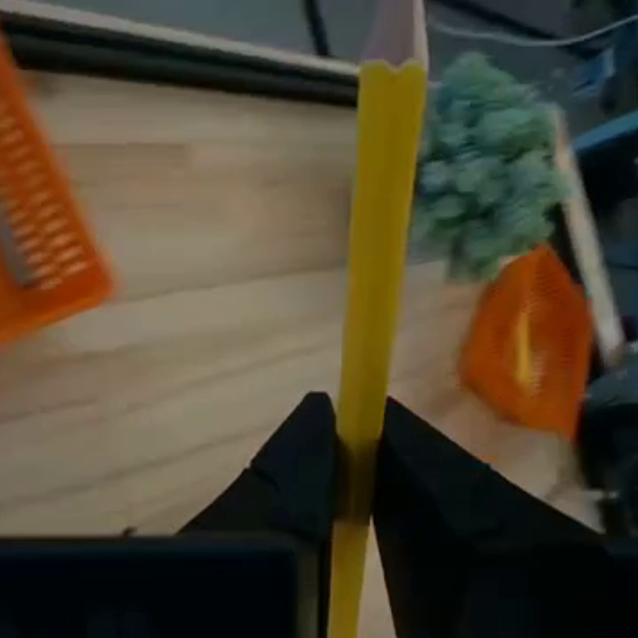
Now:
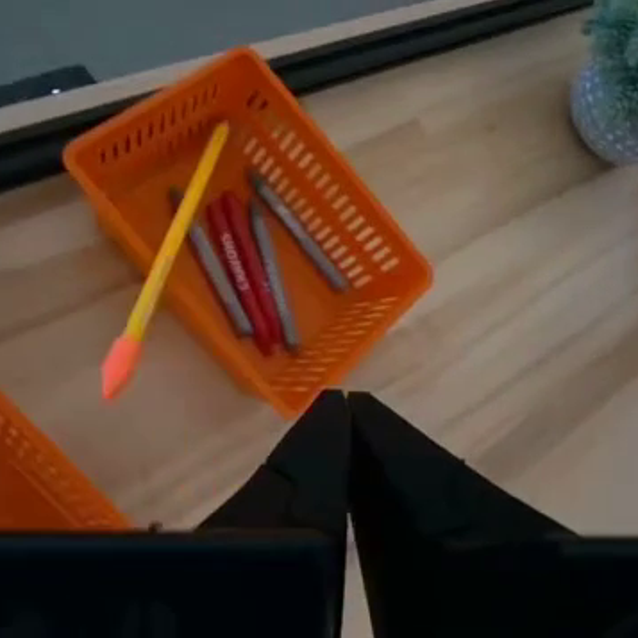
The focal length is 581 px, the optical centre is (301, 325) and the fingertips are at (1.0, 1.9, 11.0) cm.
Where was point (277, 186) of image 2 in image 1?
out of view
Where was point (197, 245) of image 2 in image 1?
out of view
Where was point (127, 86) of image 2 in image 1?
out of view
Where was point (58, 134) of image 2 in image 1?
out of view
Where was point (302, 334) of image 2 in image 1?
out of view
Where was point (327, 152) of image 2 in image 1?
[34, 135]
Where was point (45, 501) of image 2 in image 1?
out of view
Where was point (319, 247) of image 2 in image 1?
[9, 232]
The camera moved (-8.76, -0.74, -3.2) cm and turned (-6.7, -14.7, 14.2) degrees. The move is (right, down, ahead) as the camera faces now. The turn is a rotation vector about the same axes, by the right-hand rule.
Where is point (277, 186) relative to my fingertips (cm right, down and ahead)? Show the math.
In image 1: out of view, so can't triangulate
Depth by eye ≈ 32.7 cm
Right of the camera = (x − centre x) × depth / focal length = (277 − 301) × 32.7 / 581 = -1.4 cm
Down from the camera = (y − centre y) × depth / focal length = (186 − 325) × 32.7 / 581 = -7.8 cm
Offset = (right, down, depth) − fingertips = (-1.4, -7.8, 32.7) − (1.0, 1.9, 11.0) = (-2.4, -9.7, 21.7) cm
If I closed now, would that point be between the fingertips? no
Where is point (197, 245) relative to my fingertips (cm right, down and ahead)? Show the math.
In image 1: out of view, so can't triangulate
Depth by eye ≈ 30.4 cm
Right of the camera = (x − centre x) × depth / focal length = (197 − 301) × 30.4 / 581 = -5.4 cm
Down from the camera = (y − centre y) × depth / focal length = (245 − 325) × 30.4 / 581 = -4.2 cm
Offset = (right, down, depth) − fingertips = (-5.4, -4.2, 30.4) − (1.0, 1.9, 11.0) = (-6.4, -6.1, 19.4) cm
If I closed now, would that point be between the fingertips? no
